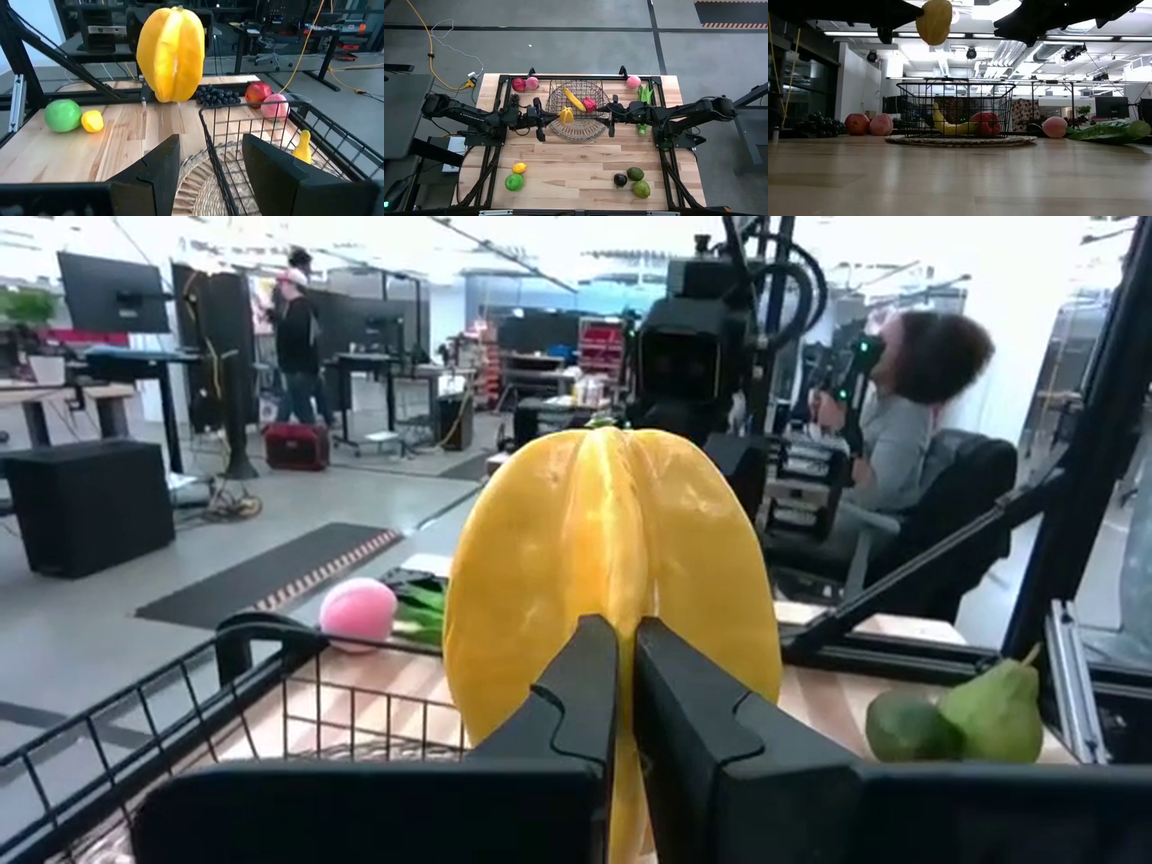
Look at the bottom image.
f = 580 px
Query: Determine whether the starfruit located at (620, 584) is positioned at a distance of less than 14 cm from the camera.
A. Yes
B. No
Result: A. Yes
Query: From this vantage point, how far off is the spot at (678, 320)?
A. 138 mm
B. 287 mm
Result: B. 287 mm
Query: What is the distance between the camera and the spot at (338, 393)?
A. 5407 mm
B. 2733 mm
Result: A. 5407 mm
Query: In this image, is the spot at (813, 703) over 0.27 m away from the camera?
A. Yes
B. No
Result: A. Yes
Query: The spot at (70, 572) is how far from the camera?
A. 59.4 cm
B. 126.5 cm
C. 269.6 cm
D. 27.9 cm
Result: C. 269.6 cm
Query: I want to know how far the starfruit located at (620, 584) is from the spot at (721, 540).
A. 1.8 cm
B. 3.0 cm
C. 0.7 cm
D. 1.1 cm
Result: B. 3.0 cm
